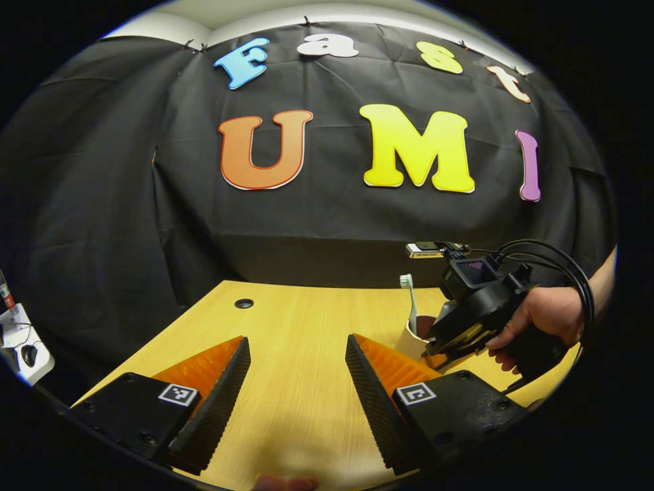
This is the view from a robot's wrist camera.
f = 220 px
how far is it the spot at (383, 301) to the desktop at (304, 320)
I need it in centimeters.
24.3
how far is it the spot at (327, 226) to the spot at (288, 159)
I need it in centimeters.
24.6
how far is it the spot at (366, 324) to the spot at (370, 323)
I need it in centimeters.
1.3
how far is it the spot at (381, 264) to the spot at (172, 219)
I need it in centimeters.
69.5
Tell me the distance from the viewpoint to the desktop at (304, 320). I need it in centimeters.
47.0
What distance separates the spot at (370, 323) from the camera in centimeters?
47.3
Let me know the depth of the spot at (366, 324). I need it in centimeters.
46.6
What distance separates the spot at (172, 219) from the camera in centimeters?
58.2
